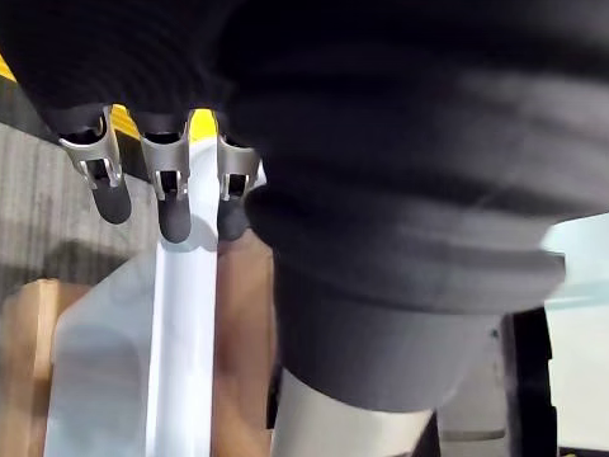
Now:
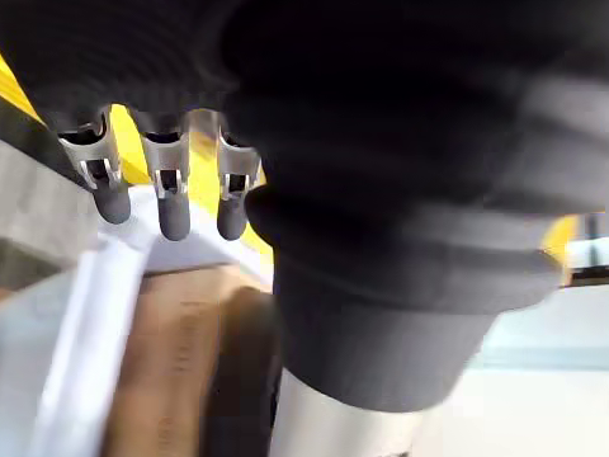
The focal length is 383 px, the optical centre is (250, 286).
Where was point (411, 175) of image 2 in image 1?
on the gripper
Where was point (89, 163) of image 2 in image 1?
on the gripper
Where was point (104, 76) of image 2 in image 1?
on the gripper
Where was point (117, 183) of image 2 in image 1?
on the gripper
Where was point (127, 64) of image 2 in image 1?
on the gripper
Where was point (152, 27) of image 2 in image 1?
on the gripper
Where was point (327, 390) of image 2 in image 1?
on the gripper
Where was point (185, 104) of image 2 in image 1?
on the gripper
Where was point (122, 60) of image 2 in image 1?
on the gripper
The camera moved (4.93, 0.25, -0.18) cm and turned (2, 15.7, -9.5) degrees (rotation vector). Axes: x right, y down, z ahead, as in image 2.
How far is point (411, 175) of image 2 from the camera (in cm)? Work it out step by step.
Match in image 1: it moves with the camera, so can't triangulate
Estimated depth ≈ 5.0 cm
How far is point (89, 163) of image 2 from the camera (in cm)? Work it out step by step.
Match in image 1: it moves with the camera, so can't triangulate
Estimated depth ≈ 14.1 cm
